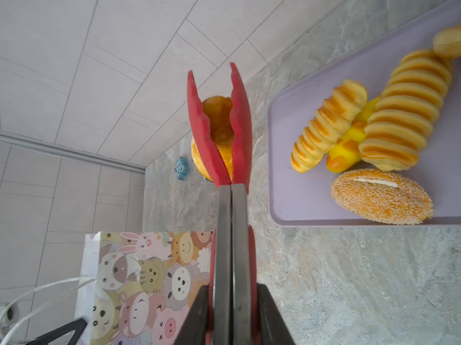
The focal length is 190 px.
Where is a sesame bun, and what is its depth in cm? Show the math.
Position in the image: (381, 195)
Edges: (377, 221), (389, 171)
Size in the image = √((389 − 377)² + (221 − 171)²) = 51 px
Physical size ≈ 6.0 cm
Depth = focal length × physical size / size in the image = 190 × 6.0 / 51 = 22.4 cm
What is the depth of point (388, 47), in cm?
30.0
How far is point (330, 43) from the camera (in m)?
0.371
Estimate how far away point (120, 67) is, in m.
0.477
